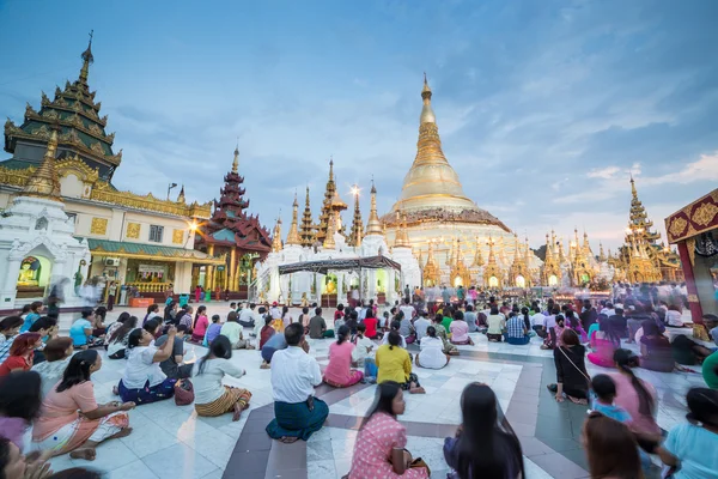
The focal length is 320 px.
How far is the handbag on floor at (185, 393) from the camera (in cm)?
446.5
